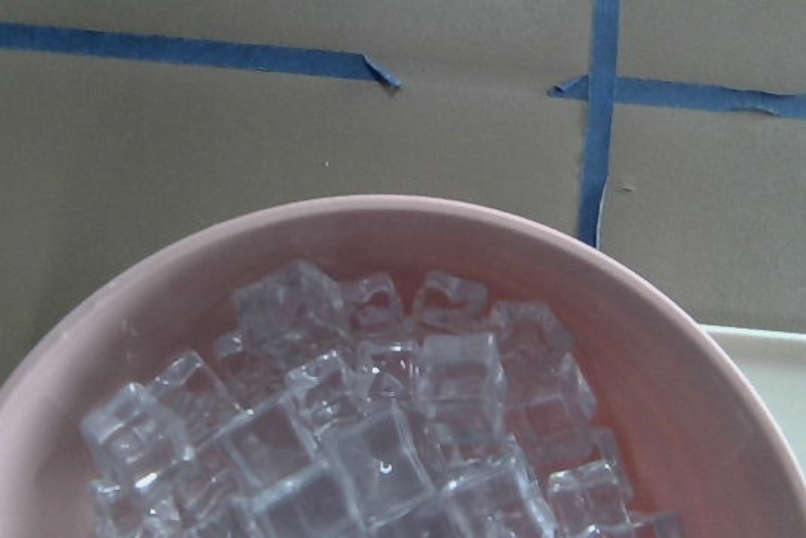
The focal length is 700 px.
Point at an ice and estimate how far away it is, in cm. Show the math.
Position in the image: (449, 303)
Endpoints: (415, 298), (482, 310)
Apparent span = √((482 - 415)² + (310 - 298)²) = 68 px
Actual span ≈ 2.0 cm
Depth = focal length · actual span / apparent span = 700 · 2.0 / 68 = 20.6 cm
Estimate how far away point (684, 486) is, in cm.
18.8
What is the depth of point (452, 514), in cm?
18.7
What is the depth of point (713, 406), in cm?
16.3
